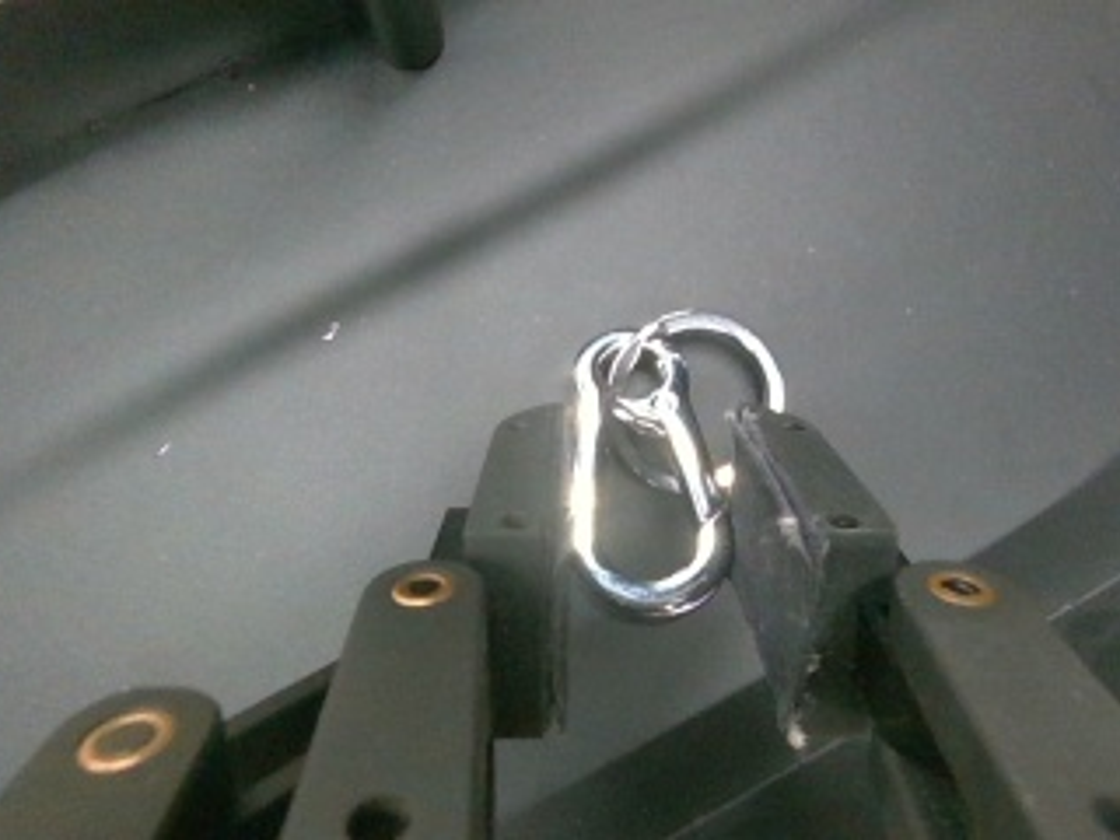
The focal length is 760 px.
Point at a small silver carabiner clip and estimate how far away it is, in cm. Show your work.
Location: (656, 600)
Edge pixels: (649, 341), (649, 617)
Apparent size = 617 - 341 = 276 px
Real size ~ 4.4 cm
Depth = focal length * real size / apparent size = 760 * 4.4 / 276 = 12.1 cm
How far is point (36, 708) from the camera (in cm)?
11.9
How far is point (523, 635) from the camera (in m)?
0.08
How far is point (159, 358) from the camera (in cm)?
12.4
